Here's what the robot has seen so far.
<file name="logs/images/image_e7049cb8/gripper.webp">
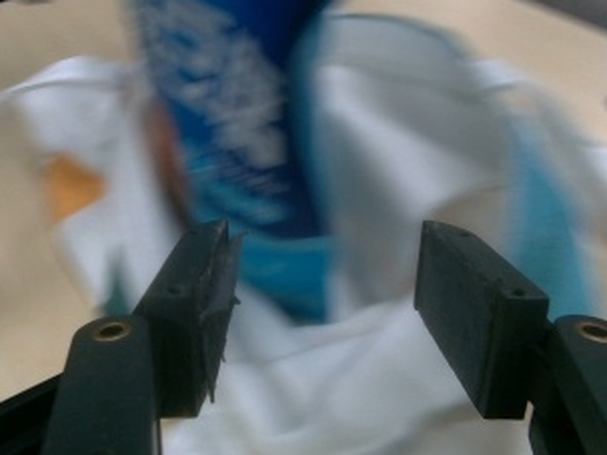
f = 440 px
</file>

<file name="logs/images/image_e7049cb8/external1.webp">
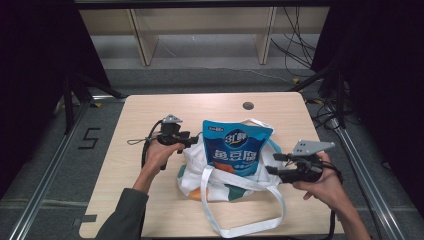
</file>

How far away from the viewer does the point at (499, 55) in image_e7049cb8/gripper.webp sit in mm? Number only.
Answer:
391
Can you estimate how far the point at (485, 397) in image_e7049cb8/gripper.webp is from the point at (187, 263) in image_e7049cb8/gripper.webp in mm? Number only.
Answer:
57
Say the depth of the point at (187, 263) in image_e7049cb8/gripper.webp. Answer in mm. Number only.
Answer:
81
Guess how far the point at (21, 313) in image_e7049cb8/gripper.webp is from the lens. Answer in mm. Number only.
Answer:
243
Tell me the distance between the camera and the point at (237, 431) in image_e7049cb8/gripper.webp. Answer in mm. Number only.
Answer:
205
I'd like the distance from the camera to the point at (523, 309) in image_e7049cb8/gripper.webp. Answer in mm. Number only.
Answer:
69
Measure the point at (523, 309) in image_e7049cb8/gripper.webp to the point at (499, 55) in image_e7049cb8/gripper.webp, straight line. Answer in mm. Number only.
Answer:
388
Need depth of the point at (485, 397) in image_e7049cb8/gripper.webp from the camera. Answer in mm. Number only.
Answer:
76
